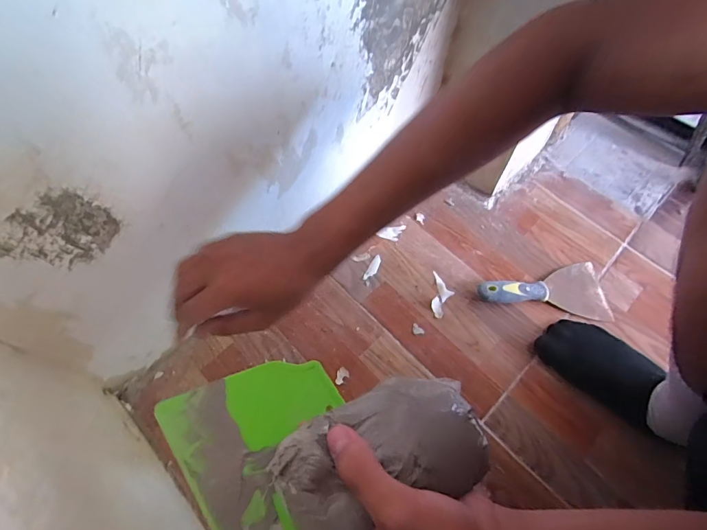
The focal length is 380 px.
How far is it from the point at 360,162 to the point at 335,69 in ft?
0.52

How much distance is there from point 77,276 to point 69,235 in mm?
50

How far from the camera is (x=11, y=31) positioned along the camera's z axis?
8.22 inches

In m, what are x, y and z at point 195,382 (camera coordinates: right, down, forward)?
(-0.215, 0.160, 0.524)

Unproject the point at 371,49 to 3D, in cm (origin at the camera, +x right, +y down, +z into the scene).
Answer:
(1.9, -23.8, 42.4)

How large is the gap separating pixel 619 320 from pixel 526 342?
0.501 ft

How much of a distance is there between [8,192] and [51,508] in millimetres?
208

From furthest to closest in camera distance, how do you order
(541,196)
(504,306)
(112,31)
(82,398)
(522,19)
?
1. (541,196)
2. (504,306)
3. (522,19)
4. (82,398)
5. (112,31)

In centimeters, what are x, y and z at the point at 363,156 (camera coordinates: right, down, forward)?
(1.4, -15.7, 55.3)

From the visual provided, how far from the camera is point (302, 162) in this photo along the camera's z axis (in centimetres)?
46.9

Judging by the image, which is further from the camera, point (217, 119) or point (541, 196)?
point (541, 196)

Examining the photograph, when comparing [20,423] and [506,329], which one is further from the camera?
[506,329]

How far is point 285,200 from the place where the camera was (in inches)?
19.37

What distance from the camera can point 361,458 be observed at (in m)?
0.21

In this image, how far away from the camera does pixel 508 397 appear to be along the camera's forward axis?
1.715ft

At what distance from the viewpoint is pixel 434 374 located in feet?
1.76

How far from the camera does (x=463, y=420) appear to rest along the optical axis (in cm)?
25.3

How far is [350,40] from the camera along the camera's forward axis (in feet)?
1.29

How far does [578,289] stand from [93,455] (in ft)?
2.16

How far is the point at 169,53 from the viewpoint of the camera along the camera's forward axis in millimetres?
276

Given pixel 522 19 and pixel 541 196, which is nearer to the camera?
pixel 522 19

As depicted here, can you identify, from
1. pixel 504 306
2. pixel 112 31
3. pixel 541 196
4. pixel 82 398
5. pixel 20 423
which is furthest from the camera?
pixel 541 196

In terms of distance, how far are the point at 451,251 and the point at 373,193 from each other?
1.183 ft
